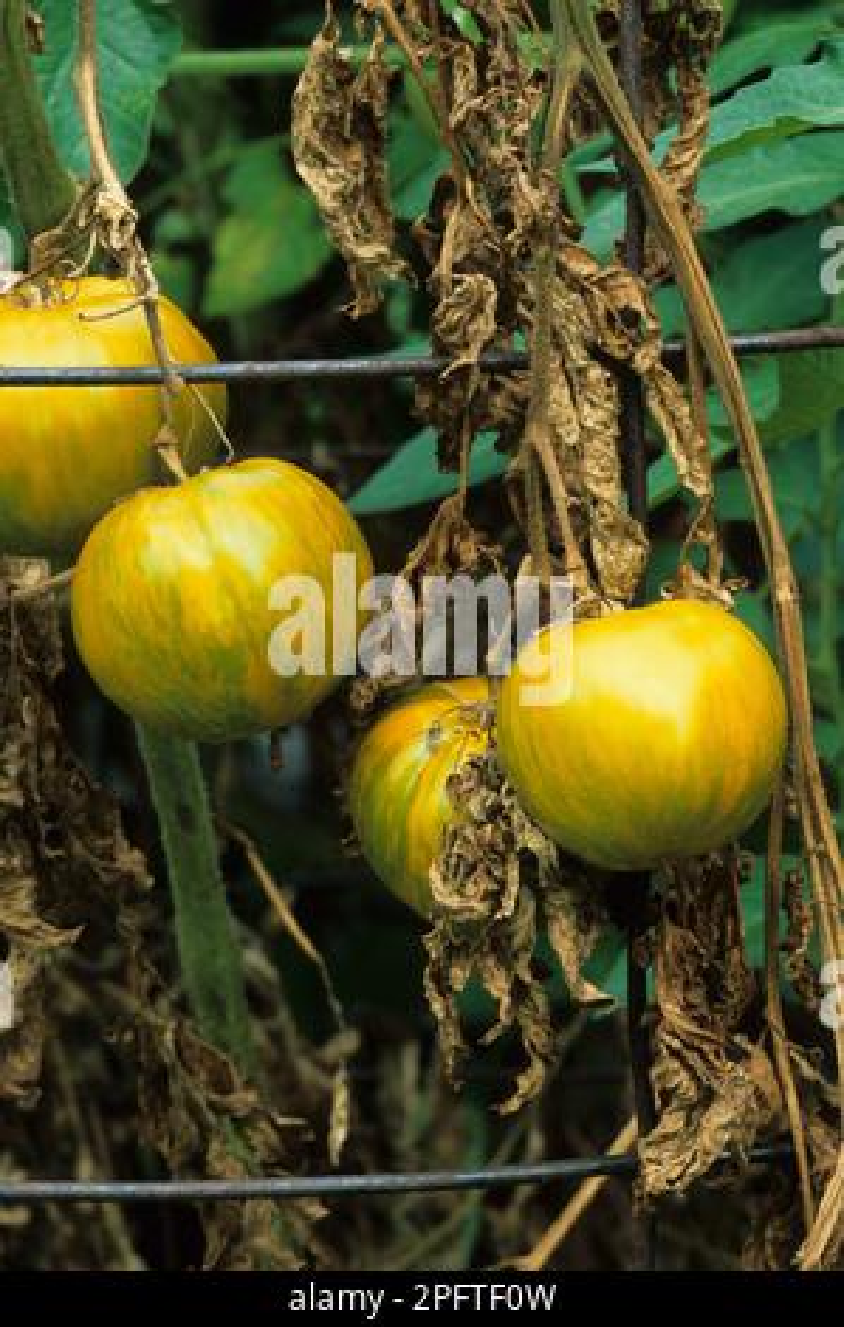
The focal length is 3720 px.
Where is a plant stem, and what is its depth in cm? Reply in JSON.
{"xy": [199, 896], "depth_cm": 101.1}
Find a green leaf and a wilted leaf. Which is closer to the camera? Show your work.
Green leaf: pixel (263, 235), depth ≈ 124.8 cm
Wilted leaf: pixel (348, 159), depth ≈ 81.8 cm
Comparison: 81.8 < 124.8
Answer: wilted leaf
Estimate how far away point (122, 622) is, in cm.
79.0
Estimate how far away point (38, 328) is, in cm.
80.8
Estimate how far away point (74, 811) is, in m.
0.885
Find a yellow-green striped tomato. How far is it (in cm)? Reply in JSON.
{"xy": [218, 599], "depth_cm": 78.5}
